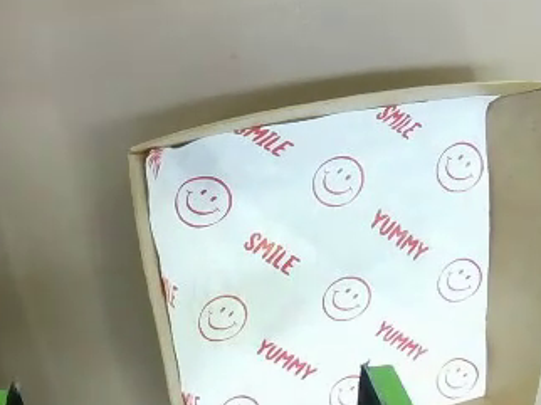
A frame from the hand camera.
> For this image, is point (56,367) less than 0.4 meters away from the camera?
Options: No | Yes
Yes
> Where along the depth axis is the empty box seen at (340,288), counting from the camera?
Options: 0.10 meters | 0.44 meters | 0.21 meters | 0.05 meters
0.21 meters
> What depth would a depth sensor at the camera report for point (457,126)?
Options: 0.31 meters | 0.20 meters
0.20 meters
